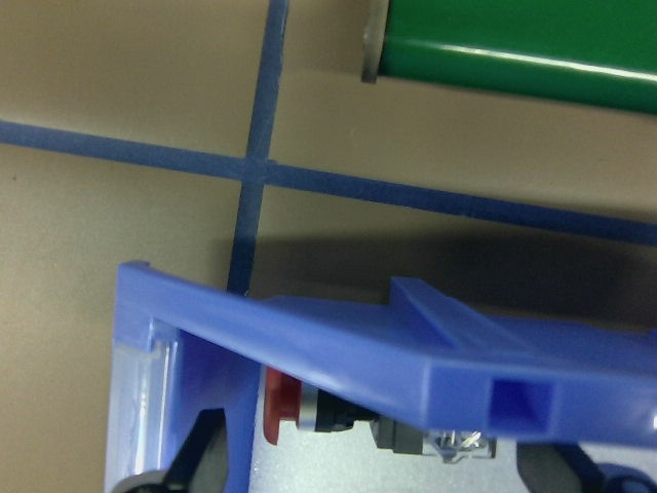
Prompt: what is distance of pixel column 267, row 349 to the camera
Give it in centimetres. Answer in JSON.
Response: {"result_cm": 10.6}

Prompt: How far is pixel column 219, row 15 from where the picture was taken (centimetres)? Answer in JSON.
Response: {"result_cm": 21.1}

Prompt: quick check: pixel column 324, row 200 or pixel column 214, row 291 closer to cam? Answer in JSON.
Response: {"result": "pixel column 214, row 291"}

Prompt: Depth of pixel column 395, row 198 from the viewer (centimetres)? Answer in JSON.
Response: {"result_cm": 21.3}

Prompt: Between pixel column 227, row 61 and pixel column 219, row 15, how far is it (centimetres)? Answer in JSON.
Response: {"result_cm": 2.0}

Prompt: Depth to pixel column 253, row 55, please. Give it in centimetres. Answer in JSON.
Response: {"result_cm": 21.2}

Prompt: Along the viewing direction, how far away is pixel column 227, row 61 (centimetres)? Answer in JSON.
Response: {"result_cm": 21.2}

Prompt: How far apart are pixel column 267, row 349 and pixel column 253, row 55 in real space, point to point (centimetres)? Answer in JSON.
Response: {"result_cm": 15.3}

